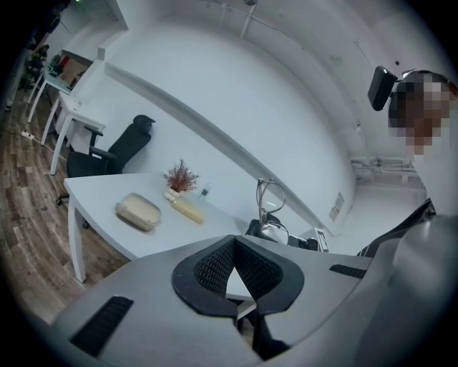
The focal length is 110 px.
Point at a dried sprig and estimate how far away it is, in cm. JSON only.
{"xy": [180, 175], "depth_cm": 64.4}
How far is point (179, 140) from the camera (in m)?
1.084
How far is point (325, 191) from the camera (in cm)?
151.2
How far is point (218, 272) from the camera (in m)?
0.075
